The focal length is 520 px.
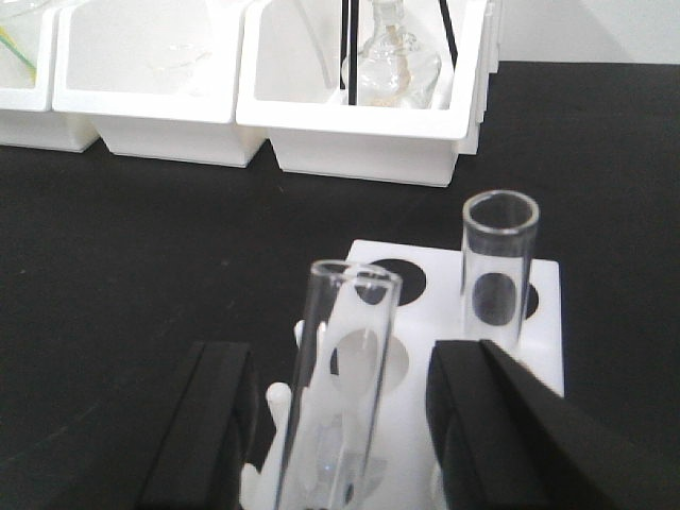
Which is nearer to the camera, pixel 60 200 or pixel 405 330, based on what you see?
pixel 405 330

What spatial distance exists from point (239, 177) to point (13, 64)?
278mm

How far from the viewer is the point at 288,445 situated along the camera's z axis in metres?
0.118

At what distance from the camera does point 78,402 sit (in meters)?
0.266

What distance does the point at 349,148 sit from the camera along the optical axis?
0.361 m

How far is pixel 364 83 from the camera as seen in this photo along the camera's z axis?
0.395 m

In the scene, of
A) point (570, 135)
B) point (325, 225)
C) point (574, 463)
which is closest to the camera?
point (574, 463)

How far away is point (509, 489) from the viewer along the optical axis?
74 millimetres

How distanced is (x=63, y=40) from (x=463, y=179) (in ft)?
1.038

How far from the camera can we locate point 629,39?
1.517ft

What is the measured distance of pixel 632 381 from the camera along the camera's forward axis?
24.1 centimetres

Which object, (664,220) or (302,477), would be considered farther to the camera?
(664,220)

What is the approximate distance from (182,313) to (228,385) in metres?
0.217

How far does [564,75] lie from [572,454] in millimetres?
464

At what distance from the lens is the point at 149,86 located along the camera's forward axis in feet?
1.543

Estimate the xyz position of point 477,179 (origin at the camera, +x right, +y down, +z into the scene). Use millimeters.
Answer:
(96, -42, 368)

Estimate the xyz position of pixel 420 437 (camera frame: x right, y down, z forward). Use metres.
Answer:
(0.020, 0.049, 0.129)

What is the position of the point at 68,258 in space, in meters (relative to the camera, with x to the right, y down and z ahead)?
(-0.180, 0.013, 0.353)

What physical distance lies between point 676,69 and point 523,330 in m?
0.422

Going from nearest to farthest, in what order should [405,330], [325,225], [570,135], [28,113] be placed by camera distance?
[405,330]
[325,225]
[570,135]
[28,113]

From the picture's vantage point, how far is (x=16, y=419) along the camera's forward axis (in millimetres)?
262
